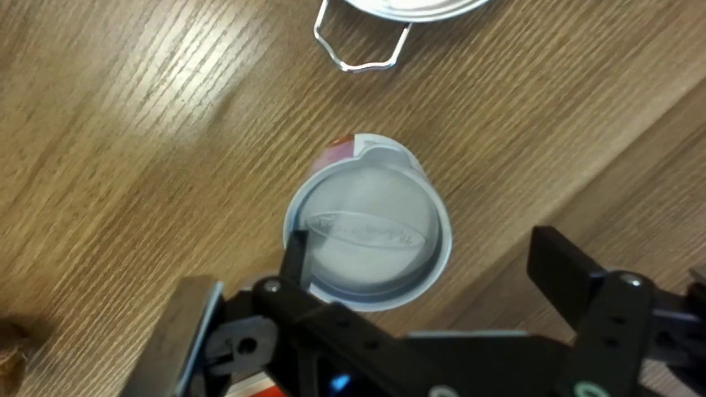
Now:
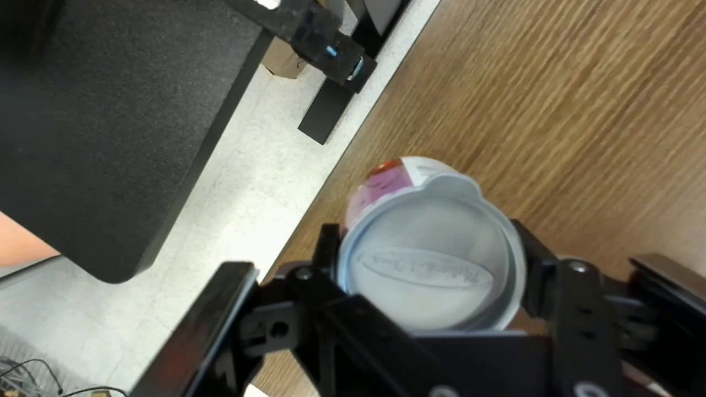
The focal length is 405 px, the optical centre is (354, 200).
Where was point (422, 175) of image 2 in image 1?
moved
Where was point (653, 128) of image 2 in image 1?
[220, 144]
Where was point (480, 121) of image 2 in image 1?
[47, 114]
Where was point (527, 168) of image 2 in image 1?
[103, 170]
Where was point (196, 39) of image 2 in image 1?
out of view
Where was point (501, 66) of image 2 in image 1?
[60, 55]
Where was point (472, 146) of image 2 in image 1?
[44, 140]
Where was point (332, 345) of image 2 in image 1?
on the gripper
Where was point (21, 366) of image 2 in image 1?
out of view
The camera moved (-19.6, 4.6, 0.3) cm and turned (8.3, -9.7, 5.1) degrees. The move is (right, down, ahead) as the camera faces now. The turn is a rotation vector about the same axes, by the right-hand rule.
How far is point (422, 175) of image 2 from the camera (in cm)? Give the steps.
Match in image 1: it moved, so can't triangulate
Depth by eye ≈ 14.8 cm
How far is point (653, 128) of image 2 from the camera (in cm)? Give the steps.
Match in image 1: (220, 144)
Lens distortion: small
With the camera's turn undone = (220, 144) rotated by (-8.3, 9.7, -5.1) degrees = (292, 213)
Parallax in x = 292 − 653 = -361 px
Pixels from centre = 292 − 354 = -62 px
Depth = (focal length × move right − pixels from centre × move ahead) ÷ parallax = (405 × (-19.6) − (-62) × 0.3) ÷ (-361) = (-7938 − (-18.6)) ÷ (-361) = -7919.4 ÷ (-361) = 21.9 cm
